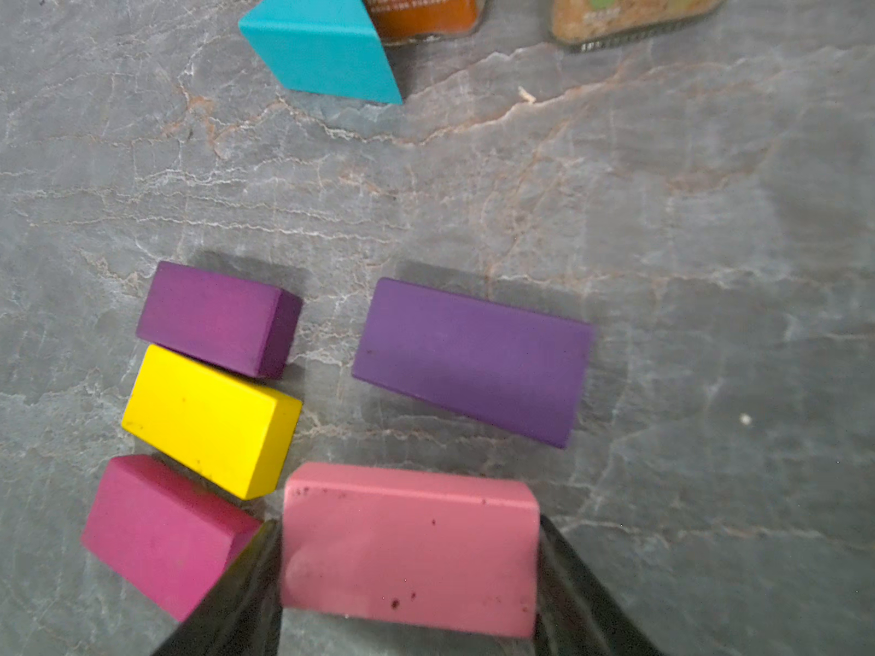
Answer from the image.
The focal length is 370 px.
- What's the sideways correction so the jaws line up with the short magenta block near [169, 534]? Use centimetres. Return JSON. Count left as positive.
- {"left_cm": 7.6}
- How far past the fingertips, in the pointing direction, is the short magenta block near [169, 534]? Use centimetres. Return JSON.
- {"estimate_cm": 1.4}
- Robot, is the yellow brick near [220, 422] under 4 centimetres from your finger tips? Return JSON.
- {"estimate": false}
